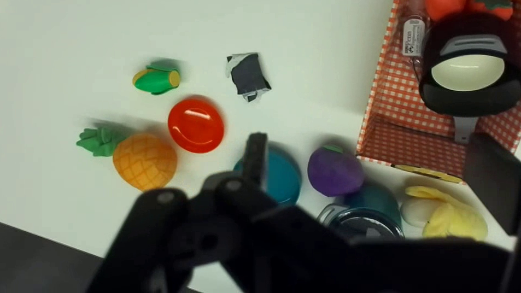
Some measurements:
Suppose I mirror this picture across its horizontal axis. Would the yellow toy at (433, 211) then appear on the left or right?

Right.

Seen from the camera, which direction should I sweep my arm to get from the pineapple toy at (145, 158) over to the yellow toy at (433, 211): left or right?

Right.

